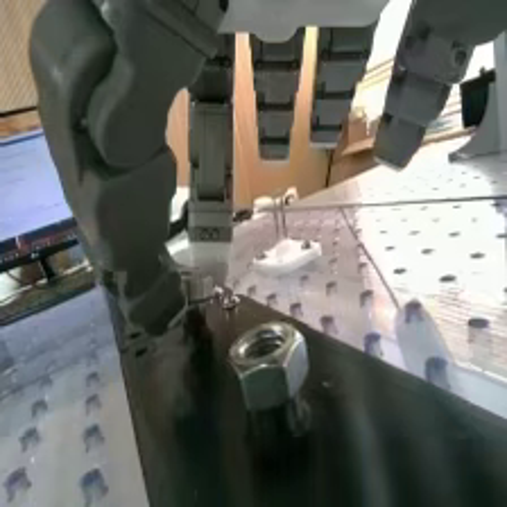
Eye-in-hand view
(1) The hex nut at (270, 365): how wide? (Unit: cm) Round it.
Solution: ~2 cm
(2) how far away is the dark block at (351, 435) from the camera in this shot
(Unit: cm) Round it.
Solution: ~7 cm
(3) Say the depth of the hex nut at (270, 365). (Unit: cm) Round it.
Solution: ~7 cm
